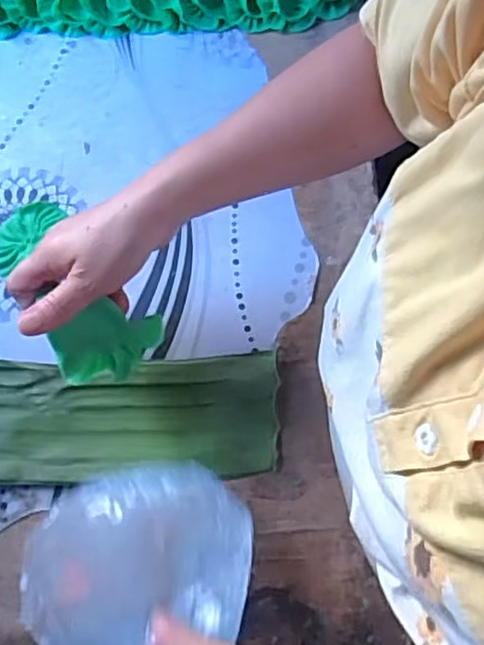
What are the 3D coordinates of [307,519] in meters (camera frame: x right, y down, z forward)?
(0.047, 0.137, 0.508)

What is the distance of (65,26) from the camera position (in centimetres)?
57.7

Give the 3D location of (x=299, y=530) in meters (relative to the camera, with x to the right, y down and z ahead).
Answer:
(0.041, 0.144, 0.507)

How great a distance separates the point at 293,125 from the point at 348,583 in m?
0.323

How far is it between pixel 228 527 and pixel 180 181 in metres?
0.244

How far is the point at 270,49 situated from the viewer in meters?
0.578

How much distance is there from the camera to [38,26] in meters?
0.580

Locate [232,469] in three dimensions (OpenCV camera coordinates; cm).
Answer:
(-0.7, 10.4, 51.2)

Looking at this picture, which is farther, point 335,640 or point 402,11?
point 335,640

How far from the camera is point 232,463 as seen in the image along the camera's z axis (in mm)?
513

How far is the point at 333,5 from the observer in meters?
0.577

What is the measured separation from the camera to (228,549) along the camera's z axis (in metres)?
0.474

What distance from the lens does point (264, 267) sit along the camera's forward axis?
543 mm

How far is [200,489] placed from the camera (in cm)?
49.3

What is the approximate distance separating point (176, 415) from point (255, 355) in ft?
0.249

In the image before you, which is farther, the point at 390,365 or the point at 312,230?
the point at 312,230

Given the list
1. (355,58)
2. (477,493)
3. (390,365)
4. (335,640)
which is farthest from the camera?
(335,640)

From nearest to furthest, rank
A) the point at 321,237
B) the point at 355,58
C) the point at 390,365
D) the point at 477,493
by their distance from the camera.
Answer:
the point at 477,493 → the point at 390,365 → the point at 355,58 → the point at 321,237

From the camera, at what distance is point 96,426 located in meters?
0.519

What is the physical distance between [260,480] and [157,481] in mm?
77

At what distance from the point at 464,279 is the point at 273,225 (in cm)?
29.2

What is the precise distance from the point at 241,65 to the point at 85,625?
458 millimetres
